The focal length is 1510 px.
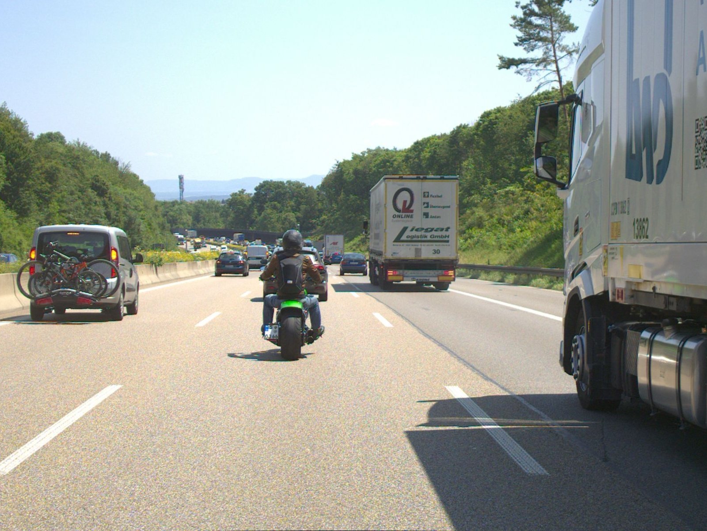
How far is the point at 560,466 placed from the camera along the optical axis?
1030 centimetres

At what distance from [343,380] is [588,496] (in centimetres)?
736

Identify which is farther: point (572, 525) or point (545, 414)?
point (545, 414)

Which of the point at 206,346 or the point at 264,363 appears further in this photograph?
the point at 206,346

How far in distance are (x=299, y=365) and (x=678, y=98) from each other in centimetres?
878

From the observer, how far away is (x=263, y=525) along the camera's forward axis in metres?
8.04

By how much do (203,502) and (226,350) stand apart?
39.4 feet

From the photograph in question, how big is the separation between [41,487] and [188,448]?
1.92 meters

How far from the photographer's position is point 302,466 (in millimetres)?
10269

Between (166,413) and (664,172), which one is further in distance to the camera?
(166,413)

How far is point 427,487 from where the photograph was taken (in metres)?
9.31

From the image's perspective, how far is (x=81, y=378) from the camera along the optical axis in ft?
53.8

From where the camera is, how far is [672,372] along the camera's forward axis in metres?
10.9

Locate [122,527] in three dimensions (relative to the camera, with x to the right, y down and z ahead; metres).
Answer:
(-1.22, 1.37, 7.99)

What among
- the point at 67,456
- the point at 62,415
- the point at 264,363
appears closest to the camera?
the point at 67,456

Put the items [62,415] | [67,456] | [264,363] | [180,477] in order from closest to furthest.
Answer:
1. [180,477]
2. [67,456]
3. [62,415]
4. [264,363]

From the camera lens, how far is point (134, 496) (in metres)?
8.94

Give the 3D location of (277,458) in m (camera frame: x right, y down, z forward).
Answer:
(-0.53, 1.33, 10.56)

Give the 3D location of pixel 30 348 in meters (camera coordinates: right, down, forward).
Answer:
(-4.48, 1.13, 20.91)

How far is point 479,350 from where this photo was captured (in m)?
21.3

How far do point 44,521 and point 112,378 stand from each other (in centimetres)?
835

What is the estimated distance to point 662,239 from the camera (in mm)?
10690

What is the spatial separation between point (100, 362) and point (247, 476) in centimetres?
945
